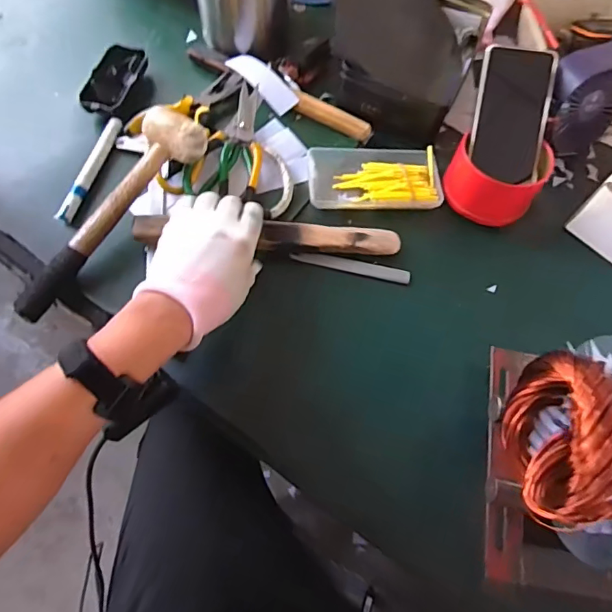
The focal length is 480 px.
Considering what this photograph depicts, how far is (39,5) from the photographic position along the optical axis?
68.4 centimetres

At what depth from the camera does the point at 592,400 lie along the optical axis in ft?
0.920

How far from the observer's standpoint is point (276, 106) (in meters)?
0.586

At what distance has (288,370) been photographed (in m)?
0.485

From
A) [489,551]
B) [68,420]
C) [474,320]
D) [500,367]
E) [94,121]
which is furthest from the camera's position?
[94,121]

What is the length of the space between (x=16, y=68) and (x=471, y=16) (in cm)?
60.2

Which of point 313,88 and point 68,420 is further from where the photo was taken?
point 313,88

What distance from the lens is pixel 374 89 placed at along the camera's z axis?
1.824 feet

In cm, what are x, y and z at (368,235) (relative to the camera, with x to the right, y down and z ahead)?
(6.7, -7.5, 50.5)

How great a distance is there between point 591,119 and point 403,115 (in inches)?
9.02

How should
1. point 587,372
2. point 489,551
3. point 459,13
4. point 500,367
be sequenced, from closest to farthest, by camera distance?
1. point 587,372
2. point 489,551
3. point 500,367
4. point 459,13

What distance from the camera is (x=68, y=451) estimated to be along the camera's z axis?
35.0 cm

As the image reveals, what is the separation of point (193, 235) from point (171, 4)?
45.6cm

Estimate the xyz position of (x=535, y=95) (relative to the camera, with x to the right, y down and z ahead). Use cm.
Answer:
(24.8, -22.8, 51.4)

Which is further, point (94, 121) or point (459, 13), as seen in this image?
point (459, 13)

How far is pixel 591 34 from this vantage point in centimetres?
65.6

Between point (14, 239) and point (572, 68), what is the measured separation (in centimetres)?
62.1

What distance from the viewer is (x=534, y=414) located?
0.372m

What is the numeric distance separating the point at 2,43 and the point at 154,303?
1.626 feet

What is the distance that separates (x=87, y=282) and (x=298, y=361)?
0.229m

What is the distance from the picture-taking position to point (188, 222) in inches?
16.93

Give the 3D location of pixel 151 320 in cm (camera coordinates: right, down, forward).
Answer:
(-12.4, 1.2, 38.2)

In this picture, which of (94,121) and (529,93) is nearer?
(529,93)
